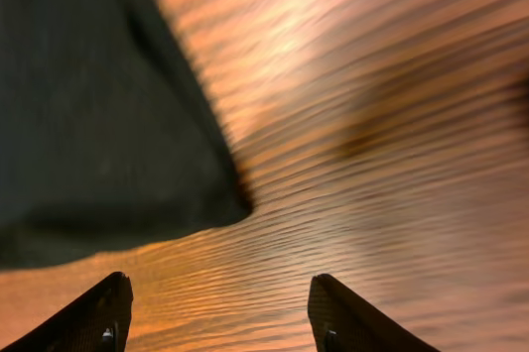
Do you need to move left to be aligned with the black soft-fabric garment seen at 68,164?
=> yes
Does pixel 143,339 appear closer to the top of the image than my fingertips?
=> no
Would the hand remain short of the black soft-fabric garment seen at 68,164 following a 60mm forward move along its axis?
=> yes
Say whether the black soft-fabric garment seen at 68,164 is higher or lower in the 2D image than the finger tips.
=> higher
